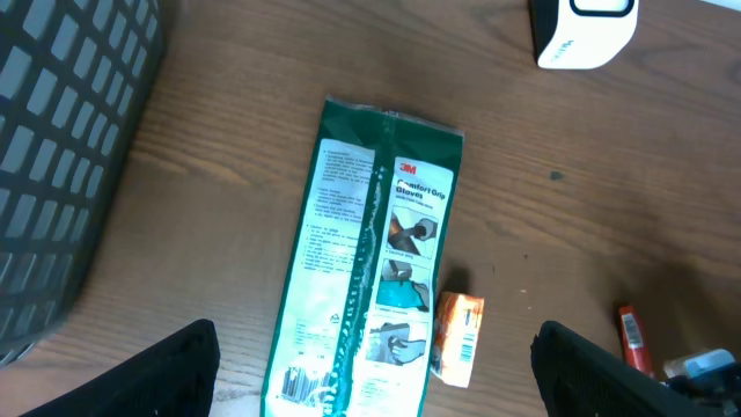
### If the goal is to move the gripper toward the green glove package, is the correct sideways direction left or right?
Left.

### Is the small orange box at [459, 307] currently positioned left of the claw? (Y/N)
N.

### Does a forward translation of 80 mm carry the gripper's fingertips past the point level with the green glove package? (Y/N)
N.

